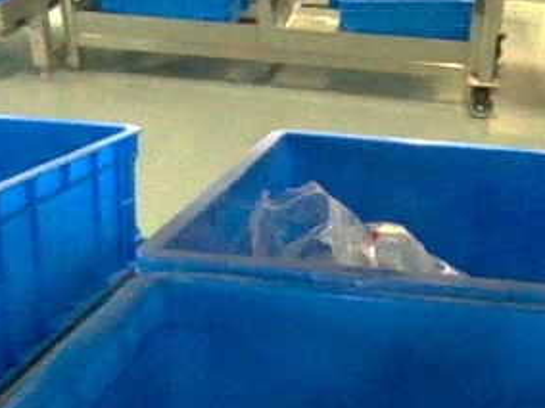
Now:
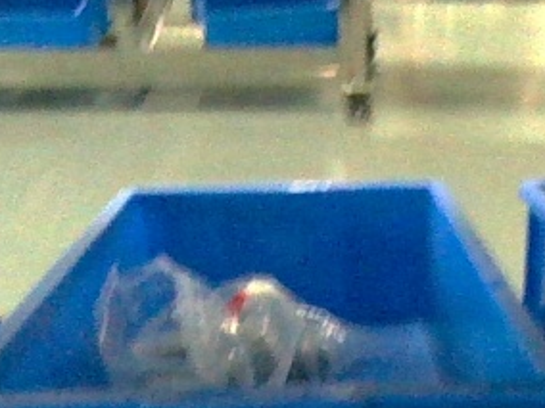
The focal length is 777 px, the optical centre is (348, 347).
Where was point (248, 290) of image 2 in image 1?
[382, 230]
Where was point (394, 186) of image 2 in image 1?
[527, 151]
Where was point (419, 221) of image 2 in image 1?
out of view
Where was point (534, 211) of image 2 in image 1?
out of view
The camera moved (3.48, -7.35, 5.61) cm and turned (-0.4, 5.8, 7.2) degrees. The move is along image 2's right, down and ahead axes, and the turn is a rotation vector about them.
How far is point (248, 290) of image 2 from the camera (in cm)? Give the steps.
Same point in image 1: (382, 230)
Lens distortion: small
Without the rotation = (382, 230) rotated by (0.4, -5.8, -7.2) degrees = (288, 226)
Parallax in y = 226 - 290 = -64 px
Pixels from centre = 226 - 347 = -121 px
Depth = (focal length · move down - pixels from centre · move ahead) / parallax = (777 · (-7.35) - (-121) · 5.61) / (-64) = (-5710.95 - (-678.81)) / (-64) = -5032.14 / (-64) = 78.6 cm
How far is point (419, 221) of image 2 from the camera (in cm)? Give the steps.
Same point in image 1: out of view, so can't triangulate
Depth by eye ≈ 82.5 cm
